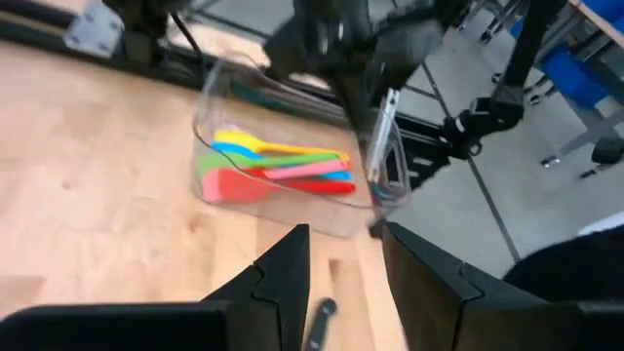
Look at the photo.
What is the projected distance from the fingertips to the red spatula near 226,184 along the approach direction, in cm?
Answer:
24.6 cm.
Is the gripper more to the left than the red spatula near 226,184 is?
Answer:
No.
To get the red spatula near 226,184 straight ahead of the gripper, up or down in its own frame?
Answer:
Down.
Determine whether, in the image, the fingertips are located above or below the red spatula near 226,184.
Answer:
Below.
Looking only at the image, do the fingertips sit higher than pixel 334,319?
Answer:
Yes.
